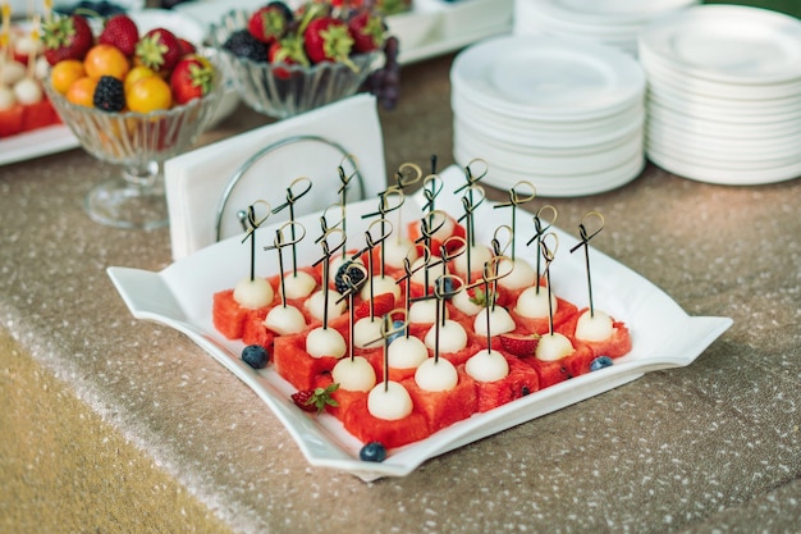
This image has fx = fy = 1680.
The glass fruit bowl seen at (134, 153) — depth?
1.214 meters.
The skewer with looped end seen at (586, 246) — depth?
1.057 meters.
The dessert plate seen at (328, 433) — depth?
0.991 meters.
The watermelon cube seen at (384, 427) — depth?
0.969 meters.
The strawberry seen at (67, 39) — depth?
1.213 meters.
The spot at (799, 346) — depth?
1.096 meters.
